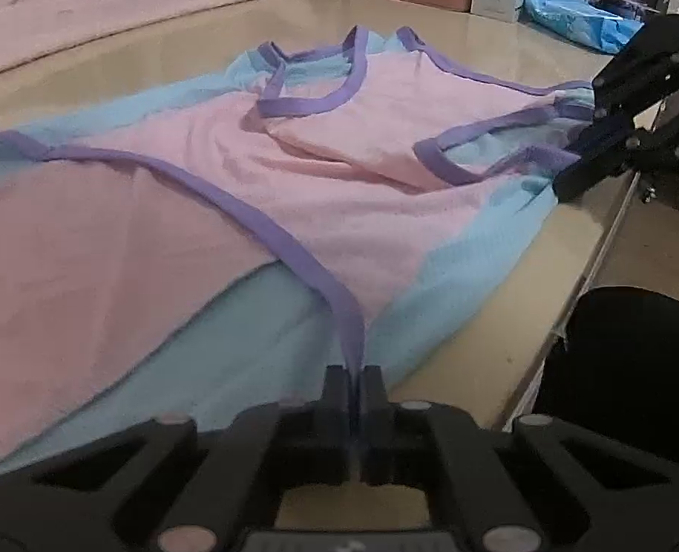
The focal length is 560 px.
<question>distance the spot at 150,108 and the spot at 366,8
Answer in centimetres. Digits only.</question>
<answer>39.2</answer>
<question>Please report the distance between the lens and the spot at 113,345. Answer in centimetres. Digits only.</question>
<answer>18.5</answer>
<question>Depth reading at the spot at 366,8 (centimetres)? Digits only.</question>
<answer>61.8</answer>
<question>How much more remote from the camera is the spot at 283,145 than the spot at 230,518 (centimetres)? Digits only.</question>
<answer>23.4</answer>
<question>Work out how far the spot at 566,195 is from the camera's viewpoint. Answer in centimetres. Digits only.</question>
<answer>27.6</answer>
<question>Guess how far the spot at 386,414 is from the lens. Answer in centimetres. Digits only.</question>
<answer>11.4</answer>
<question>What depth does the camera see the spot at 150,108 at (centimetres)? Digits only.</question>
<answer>33.0</answer>
